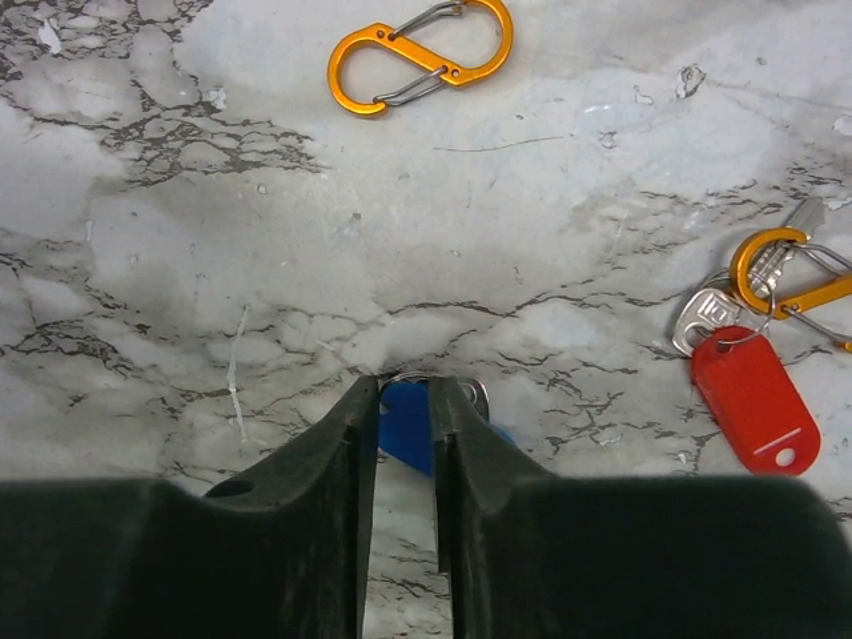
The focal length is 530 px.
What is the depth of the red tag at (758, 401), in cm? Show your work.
Real size ≈ 2.2 cm
Edge pixels: (719, 424), (791, 383)
Size in the image = √((791 - 719)² + (424 - 383)²) = 83 px
Distance from the camera = focal length × real size / size in the image = 530 × 2.2 / 83 = 14.0 cm
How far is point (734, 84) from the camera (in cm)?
13.6
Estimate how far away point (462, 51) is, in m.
0.14
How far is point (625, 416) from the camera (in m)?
0.15
